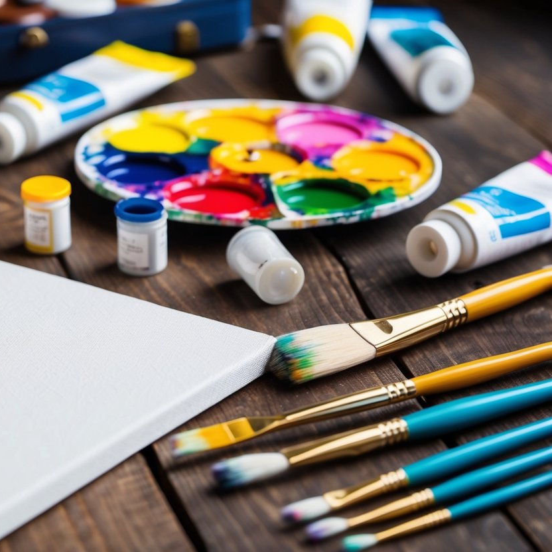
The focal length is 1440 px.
Query: Compute the depth of the gold ferrule at pixel (351, 403) in camera coordinates.
(A) 31.9 in (B) 19.3 in
Result: B
Query: What is the depth value of the round paint palette at pixel (258, 161)?
(A) 36.1 in (B) 25.3 in
Result: B
Query: how far between the paint tube with blue label at pixel (75, 99) and the small jar with blue lid at pixel (140, 235)
(A) 5.1 in (B) 2.9 in (C) 1.6 in (D) 0.9 in
Result: A
